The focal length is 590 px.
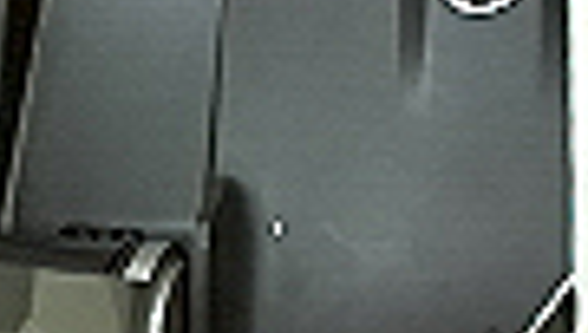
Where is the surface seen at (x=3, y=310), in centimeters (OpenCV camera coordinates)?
(-12.0, 5.9, 22.7)

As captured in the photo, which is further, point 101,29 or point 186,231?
point 101,29

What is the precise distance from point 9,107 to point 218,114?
190 mm

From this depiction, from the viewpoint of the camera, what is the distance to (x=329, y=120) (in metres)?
0.413

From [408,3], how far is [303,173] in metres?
0.133

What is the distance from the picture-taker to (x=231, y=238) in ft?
1.305

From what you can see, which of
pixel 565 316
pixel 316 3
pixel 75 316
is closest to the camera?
pixel 75 316

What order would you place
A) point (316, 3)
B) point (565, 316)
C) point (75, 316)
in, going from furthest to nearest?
point (316, 3)
point (565, 316)
point (75, 316)

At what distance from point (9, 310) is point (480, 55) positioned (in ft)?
1.060

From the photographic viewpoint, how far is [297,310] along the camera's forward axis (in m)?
0.383

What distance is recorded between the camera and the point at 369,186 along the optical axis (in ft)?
1.316

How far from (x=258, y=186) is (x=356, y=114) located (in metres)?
0.081

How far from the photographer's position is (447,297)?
14.95 inches

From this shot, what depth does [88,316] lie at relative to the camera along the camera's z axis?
28.6 centimetres

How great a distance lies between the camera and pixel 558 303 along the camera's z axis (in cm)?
37.5

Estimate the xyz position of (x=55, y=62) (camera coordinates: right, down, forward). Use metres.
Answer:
(-0.202, -0.089, 0.487)

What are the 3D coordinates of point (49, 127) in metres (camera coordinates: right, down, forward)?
(-0.204, -0.034, 0.474)

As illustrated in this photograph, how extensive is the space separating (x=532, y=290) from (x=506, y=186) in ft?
0.216

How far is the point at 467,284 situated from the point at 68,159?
0.311 m

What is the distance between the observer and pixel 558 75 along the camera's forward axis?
1.311 ft

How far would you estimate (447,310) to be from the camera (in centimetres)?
37.8

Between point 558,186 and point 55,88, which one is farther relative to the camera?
point 55,88
